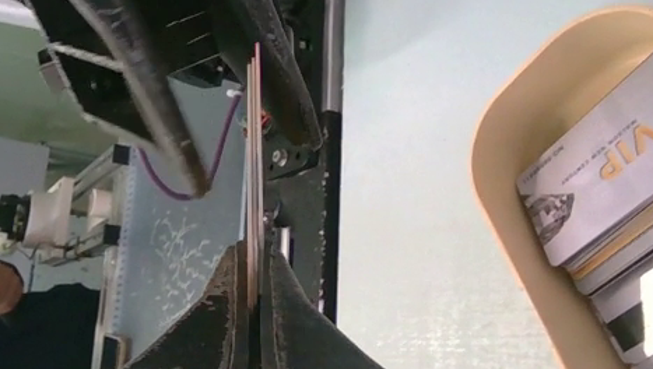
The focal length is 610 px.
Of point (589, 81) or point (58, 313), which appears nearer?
point (589, 81)

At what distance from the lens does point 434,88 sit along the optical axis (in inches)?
14.94

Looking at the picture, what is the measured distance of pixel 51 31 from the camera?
6.56 inches

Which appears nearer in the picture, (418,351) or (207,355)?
(207,355)

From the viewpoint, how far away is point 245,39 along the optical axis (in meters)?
0.143

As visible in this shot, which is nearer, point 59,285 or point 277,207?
point 277,207

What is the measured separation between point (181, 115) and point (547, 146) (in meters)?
0.212

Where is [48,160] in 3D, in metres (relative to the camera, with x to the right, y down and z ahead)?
(-1.028, -0.090, 2.126)

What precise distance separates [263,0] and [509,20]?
0.234 metres

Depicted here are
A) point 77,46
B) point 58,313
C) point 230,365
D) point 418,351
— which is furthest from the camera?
point 58,313

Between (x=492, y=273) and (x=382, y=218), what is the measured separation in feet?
0.313

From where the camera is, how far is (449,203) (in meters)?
0.352

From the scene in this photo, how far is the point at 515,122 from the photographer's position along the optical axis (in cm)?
28.9

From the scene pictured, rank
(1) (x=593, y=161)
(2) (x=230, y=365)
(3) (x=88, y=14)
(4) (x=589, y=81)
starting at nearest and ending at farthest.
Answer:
(2) (x=230, y=365) → (3) (x=88, y=14) → (1) (x=593, y=161) → (4) (x=589, y=81)

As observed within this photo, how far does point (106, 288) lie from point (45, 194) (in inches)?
13.24

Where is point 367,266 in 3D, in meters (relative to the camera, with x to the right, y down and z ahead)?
(0.025, 0.054, 0.400)

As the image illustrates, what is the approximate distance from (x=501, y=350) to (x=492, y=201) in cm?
7.9

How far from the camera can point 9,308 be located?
1029 millimetres

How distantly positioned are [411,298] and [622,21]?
18.5 cm

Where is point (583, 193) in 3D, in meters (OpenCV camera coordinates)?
(0.105, 0.004, 0.259)

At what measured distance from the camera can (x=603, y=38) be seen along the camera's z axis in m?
0.261

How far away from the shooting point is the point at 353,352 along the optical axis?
0.277 ft

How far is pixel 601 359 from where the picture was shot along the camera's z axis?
0.243 m
